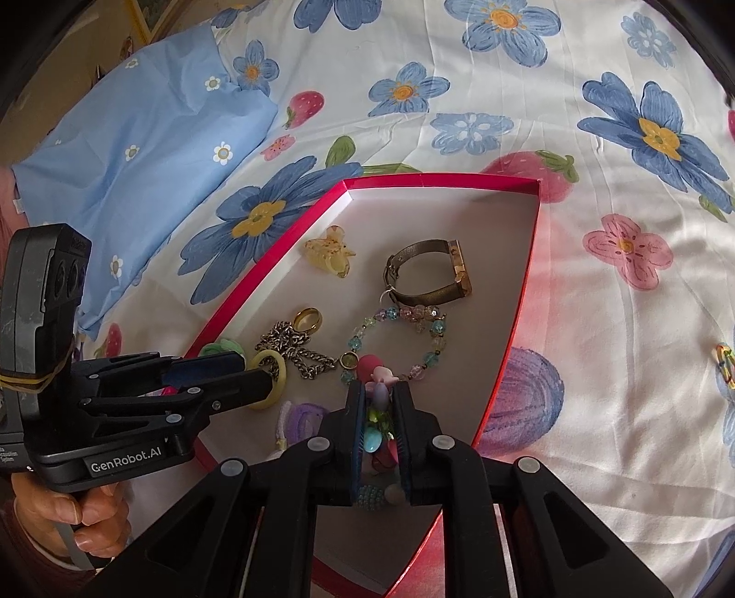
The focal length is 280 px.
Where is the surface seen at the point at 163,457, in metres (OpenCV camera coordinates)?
(-0.078, 0.053, 0.074)

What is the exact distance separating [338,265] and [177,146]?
0.547 m

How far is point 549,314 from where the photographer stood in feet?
0.472

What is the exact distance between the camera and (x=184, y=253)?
36.7cm

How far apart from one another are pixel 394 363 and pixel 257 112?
2.135 ft

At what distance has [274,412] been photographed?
0.540 feet

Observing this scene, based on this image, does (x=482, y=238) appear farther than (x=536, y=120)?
No

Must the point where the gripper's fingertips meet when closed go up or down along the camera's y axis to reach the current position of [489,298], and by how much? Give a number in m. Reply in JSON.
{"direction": "up", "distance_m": 0.047}

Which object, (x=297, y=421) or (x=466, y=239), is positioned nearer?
(x=297, y=421)

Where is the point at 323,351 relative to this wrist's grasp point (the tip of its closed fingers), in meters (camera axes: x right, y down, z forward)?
(-0.034, -0.013, 0.055)

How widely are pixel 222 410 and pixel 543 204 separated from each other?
0.278m

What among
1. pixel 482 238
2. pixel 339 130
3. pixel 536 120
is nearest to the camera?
pixel 482 238

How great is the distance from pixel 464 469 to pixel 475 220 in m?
0.201

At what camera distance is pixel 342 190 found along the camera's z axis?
0.979 feet

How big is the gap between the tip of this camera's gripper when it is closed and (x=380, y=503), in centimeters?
5.3

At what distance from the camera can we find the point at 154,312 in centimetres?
30.0

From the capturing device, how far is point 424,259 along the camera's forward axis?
0.206m

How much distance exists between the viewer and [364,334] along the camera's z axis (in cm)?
18.0

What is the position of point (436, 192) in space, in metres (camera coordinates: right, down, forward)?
(0.060, -0.117, 0.248)

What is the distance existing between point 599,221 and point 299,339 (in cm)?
25.8

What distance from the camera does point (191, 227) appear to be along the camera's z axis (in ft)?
1.357

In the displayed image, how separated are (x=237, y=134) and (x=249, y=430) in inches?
23.58

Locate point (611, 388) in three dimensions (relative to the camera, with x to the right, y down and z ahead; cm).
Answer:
(12.3, 3.8, 10.4)

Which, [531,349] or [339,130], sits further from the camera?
[339,130]

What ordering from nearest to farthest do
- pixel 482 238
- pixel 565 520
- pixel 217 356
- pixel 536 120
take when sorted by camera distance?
pixel 565 520 → pixel 217 356 → pixel 482 238 → pixel 536 120

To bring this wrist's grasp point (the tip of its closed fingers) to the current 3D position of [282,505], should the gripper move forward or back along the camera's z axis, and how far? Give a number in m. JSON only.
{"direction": "back", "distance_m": 0.078}

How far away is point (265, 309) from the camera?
0.769 feet
